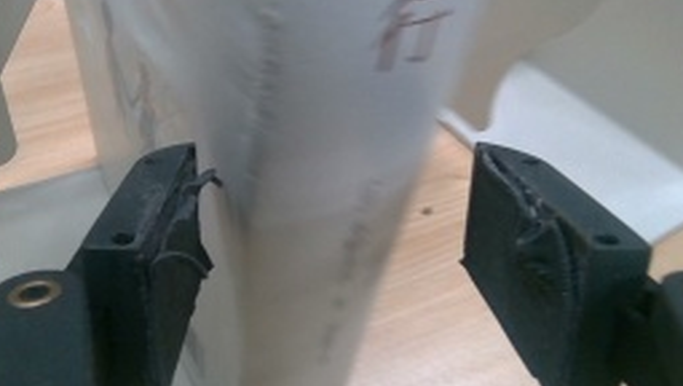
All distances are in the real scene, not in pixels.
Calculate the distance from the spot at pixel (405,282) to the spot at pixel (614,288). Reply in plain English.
As the crow flies, the spot at pixel (405,282) to the spot at pixel (614,288) is 160 mm.
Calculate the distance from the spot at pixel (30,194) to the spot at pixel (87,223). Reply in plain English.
As the crow flies, the spot at pixel (30,194) to the spot at pixel (87,223) is 30 mm.
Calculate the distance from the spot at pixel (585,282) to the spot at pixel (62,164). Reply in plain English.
As the crow flies, the spot at pixel (585,282) to the spot at pixel (62,164) is 230 mm.
